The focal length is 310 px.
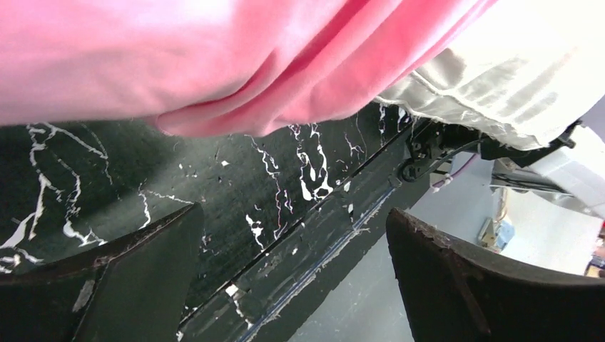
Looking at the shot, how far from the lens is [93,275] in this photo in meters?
0.070

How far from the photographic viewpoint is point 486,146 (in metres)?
0.405

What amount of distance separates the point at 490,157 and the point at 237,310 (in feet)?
1.218

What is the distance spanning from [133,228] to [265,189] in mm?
109

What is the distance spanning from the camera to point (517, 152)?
0.379 meters

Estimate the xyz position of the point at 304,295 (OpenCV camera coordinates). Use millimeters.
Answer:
(9, 137, 346)

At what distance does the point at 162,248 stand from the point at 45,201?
114 mm

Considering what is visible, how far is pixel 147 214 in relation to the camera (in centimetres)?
20.9

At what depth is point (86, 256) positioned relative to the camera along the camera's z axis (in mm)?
84

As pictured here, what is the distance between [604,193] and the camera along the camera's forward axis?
1.167 ft

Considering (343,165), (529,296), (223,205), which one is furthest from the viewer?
(343,165)

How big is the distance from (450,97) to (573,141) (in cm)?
27.5

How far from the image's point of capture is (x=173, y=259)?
0.376 feet

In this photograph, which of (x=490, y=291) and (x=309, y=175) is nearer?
(x=490, y=291)

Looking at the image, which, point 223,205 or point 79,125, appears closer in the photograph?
point 79,125

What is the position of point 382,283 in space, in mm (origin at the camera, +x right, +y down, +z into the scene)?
(132, 169, 471)

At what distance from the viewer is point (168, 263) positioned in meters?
0.110

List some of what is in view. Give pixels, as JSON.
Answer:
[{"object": "pillow", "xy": [485, 85]}, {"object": "pillowcase", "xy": [215, 64]}]
